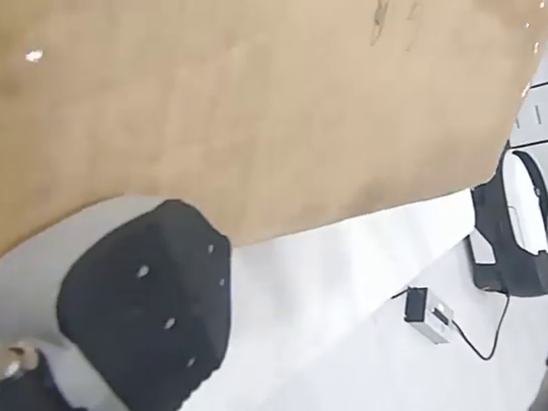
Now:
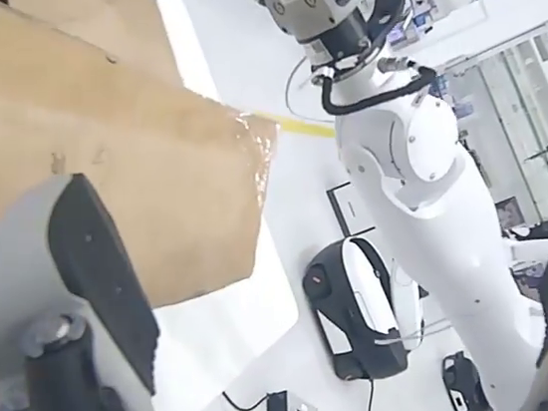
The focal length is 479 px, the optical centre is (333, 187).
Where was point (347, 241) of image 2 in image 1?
[509, 152]
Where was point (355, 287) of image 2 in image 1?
[510, 202]
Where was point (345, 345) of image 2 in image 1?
[489, 257]
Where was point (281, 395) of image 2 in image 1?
[421, 291]
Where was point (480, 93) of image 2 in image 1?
out of view
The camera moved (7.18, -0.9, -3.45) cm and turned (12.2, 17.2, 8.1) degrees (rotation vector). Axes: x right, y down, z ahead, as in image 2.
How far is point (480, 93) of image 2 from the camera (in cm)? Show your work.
In image 1: out of view, so can't triangulate
Estimated depth ≈ 694.8 cm
